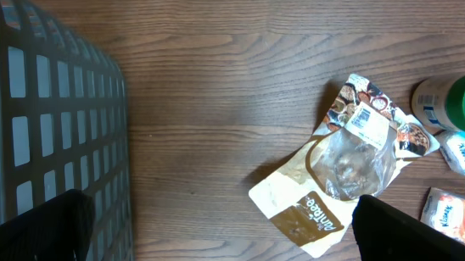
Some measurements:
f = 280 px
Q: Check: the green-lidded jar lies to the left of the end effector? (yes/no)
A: No
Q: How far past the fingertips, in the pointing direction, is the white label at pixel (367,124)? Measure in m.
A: 0.210
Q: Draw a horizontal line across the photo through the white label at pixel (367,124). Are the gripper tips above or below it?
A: Below
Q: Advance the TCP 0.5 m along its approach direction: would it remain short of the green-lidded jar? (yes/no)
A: No
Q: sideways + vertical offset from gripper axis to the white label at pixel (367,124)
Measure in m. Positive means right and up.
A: [0.172, -0.085]
